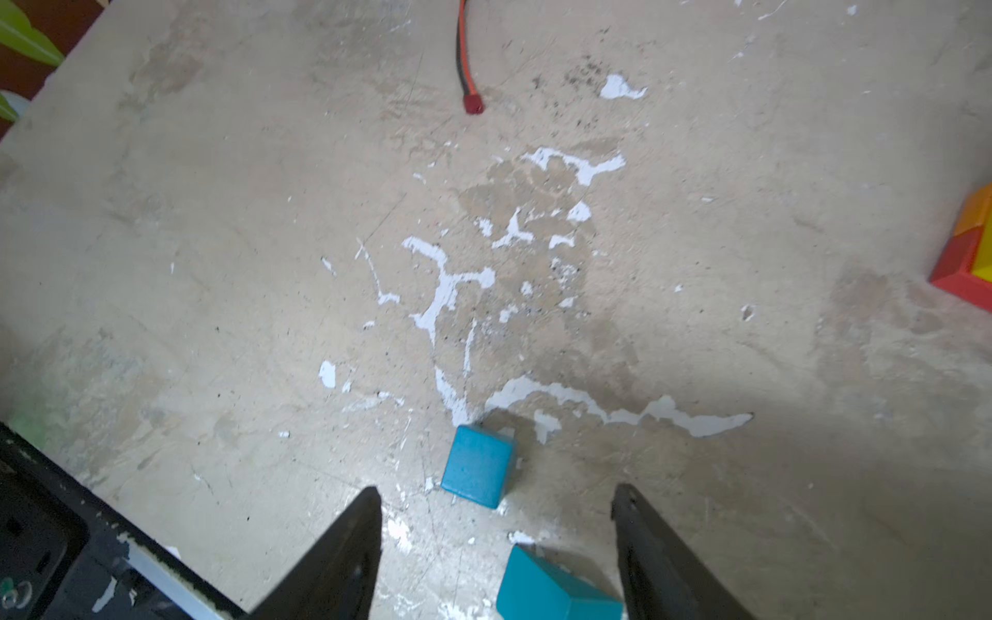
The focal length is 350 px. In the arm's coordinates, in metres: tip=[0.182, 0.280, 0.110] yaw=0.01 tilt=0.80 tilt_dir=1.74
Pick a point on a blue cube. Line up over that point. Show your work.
Blue cube: at (478, 465)
Going straight down, the gripper lands at: (522, 468)
Error right in the picture ≈ -0.019 m
Error up in the picture ≈ 0.003 m
Picture right, in the arm's axes = (cos(yaw), sin(yaw)) = (cos(0.01), sin(0.01)) = (1.000, 0.010)
Picture up, in the arm's axes = (-sin(yaw), cos(yaw)) = (-0.010, 1.000)
Move = error right × picture right + error up × picture up = -0.019 × (1.000, 0.010) + 0.003 × (-0.010, 1.000) = (-0.019, 0.003) m
Goal = tip + move = (0.182, 0.280) + (-0.019, 0.003) = (0.163, 0.283) m
Distance to move = √((-0.019)² + 0.003²) = 0.019 m
Lined up to begin with (within 0.02 m)? 0.019 < 0.02, so yes
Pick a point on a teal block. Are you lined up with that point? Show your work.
Teal block: at (553, 590)
Going straight down, the gripper lands at: (522, 468)
Error right in the picture ≈ 0.015 m
Error up in the picture ≈ -0.046 m
Picture right, in the arm's axes = (cos(yaw), sin(yaw)) = (cos(0.01), sin(0.01)) = (1.000, 0.010)
Picture up, in the arm's axes = (-sin(yaw), cos(yaw)) = (-0.010, 1.000)
Move = error right × picture right + error up × picture up = 0.015 × (1.000, 0.010) + (-0.046) × (-0.010, 1.000) = (0.015, -0.046) m
Goal = tip + move = (0.182, 0.280) + (0.015, -0.046) = (0.197, 0.234) m
Distance to move = √(0.015² + (-0.046)²) = 0.048 m
Lined up (within 0.02 m)? 0.048 ≥ 0.02, so no
